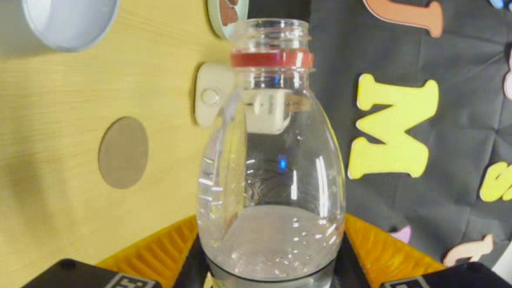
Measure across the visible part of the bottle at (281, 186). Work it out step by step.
Physical span: about 5.5 cm
Edges: (198, 186), (344, 186)
Apparent span = 344 - 198 = 146 px
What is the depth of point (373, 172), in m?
0.836
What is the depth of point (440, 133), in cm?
81.9
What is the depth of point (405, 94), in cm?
80.4
